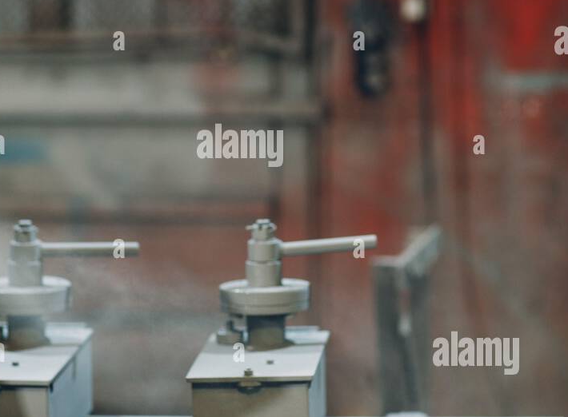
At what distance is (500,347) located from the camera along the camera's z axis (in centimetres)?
512

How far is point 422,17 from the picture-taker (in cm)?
487

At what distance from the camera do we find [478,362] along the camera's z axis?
16.7 ft

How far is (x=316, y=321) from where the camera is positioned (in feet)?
16.3

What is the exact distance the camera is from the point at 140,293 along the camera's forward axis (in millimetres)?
5081

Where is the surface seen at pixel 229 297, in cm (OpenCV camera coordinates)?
(-10, 16, 192)

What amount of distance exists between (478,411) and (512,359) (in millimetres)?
291

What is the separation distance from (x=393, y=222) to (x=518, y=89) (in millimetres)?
838

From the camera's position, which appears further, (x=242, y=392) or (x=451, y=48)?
(x=451, y=48)

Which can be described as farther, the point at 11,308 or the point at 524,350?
the point at 524,350

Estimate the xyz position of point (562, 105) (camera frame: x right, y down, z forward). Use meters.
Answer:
(1.27, -0.47, 4.86)

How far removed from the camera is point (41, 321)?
1.96 m

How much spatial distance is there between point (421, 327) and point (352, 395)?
5.77ft

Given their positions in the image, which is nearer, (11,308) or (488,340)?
(11,308)

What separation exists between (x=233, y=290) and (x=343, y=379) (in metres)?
3.19

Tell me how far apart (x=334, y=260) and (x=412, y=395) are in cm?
232

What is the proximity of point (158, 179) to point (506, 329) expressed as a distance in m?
1.78

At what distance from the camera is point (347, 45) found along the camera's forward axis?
16.1ft

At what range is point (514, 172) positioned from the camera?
4.93 meters

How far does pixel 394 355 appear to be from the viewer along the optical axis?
2.61m

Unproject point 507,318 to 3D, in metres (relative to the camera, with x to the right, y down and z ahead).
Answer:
(1.04, 0.51, 4.98)
